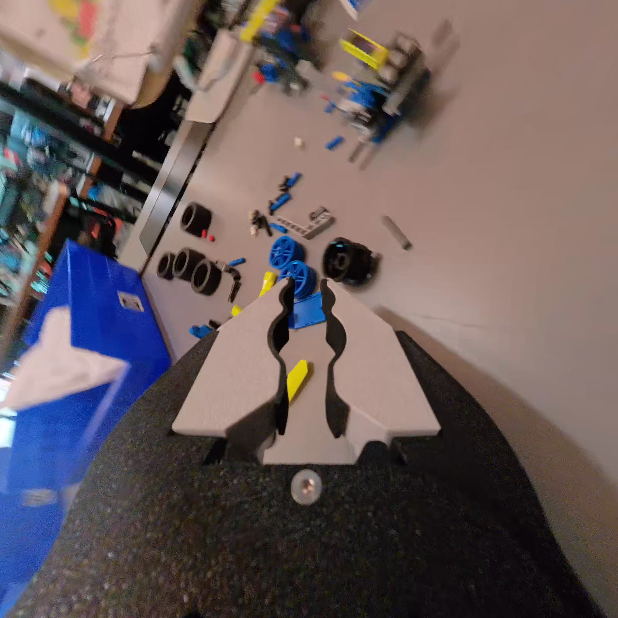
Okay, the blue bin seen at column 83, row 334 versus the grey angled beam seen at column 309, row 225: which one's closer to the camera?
grey angled beam
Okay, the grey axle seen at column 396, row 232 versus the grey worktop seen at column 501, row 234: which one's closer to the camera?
grey worktop
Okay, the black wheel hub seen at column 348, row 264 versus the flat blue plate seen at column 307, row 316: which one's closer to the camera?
black wheel hub
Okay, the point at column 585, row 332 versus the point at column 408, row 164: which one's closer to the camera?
point at column 585, row 332
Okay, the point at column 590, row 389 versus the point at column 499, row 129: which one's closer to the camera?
point at column 590, row 389
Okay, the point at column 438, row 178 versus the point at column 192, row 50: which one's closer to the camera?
point at column 438, row 178
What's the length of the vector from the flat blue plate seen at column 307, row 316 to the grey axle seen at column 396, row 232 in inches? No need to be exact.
4
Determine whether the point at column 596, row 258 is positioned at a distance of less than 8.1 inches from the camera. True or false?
true
